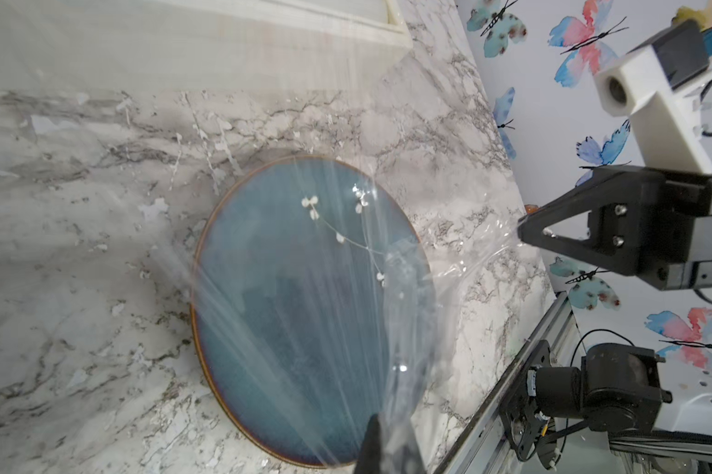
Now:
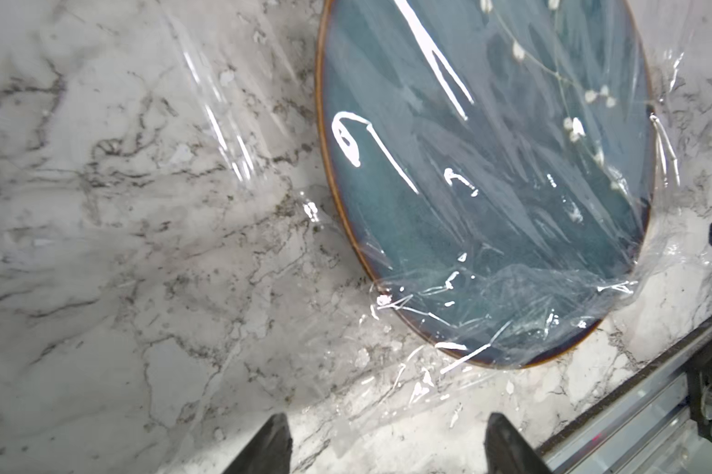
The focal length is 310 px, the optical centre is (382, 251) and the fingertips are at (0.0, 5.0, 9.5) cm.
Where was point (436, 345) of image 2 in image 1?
[306, 466]
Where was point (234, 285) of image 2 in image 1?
[126, 471]
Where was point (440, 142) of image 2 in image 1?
[288, 316]
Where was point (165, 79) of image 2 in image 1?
[64, 324]
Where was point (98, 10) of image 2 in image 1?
[6, 289]
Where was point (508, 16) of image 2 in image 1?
[330, 219]
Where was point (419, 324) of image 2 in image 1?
[291, 458]
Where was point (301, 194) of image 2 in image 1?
[183, 378]
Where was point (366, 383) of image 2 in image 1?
out of view
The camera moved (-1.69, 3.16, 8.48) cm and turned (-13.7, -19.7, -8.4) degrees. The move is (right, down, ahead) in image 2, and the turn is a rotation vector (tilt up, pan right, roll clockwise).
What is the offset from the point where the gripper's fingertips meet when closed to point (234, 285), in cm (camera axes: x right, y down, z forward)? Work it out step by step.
Match in image 1: (126, 471)
Lens distortion: small, but non-square pixels can throw off triangulation
Depth: about 12.5 cm
Right of the camera = (x - centre x) * depth / focal length = (234 - 382) * 12.5 / 310 = -6.0 cm
Down from the camera = (y - centre y) * depth / focal length = (285 - 251) * 12.5 / 310 = 1.4 cm
From the fingertips = (right, down, depth) - fingertips = (-6.0, 1.4, 12.5) - (0.0, 5.0, 9.5) = (-6.0, -3.6, 3.0) cm
Between the fingers? no
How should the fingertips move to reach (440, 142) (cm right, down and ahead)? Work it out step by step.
Match in image 1: (288, 316)
Lens distortion: small, but non-square pixels can throw off triangulation
Depth: about 14.5 cm
Right of the camera: about 2.7 cm
Down from the camera: about -4.8 cm
From the fingertips = (right, down, depth) - fingertips = (2.7, -4.8, 14.5) - (0.0, 5.0, 9.5) = (2.7, -9.8, 5.0) cm
Between the fingers? no
